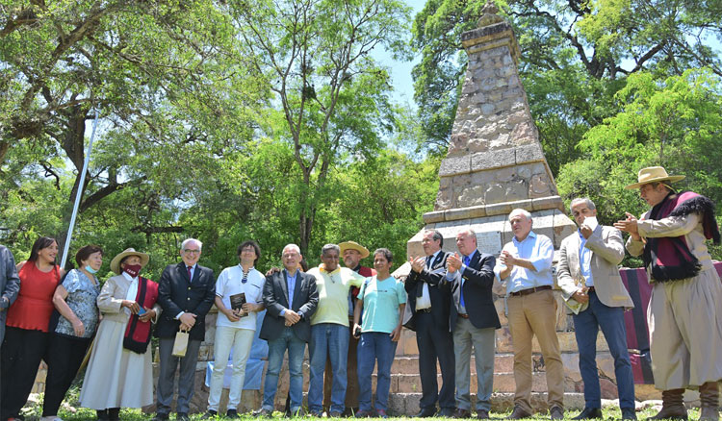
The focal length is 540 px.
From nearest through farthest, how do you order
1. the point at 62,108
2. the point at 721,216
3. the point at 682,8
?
the point at 62,108
the point at 721,216
the point at 682,8

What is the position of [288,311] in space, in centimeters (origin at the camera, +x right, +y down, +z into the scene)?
(-67, 94, 503)

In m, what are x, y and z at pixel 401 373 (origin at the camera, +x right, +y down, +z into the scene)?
(0.46, 1.82, 6.06)

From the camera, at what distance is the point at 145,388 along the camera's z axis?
4.94m

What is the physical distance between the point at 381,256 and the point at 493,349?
4.48ft

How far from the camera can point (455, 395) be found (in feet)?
16.6

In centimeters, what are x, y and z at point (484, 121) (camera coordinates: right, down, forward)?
(180, -129, 789)

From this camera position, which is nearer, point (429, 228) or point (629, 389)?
point (629, 389)

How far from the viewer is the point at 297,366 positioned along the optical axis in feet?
16.8

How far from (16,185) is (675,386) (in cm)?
1858

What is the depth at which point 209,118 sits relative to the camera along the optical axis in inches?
408

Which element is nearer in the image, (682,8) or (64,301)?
(64,301)

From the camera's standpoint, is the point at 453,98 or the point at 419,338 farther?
the point at 453,98

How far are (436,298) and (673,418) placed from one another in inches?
79.3

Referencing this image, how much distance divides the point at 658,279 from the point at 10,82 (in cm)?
962

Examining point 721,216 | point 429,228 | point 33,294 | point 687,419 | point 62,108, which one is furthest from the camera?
point 721,216

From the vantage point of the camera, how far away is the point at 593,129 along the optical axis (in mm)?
16766

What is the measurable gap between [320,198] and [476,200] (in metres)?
10.0

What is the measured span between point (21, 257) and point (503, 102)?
1606 cm

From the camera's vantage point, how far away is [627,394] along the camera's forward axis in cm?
405

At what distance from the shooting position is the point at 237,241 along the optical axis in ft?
55.6

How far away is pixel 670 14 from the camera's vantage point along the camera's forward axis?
56.3 ft

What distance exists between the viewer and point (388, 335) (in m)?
5.13
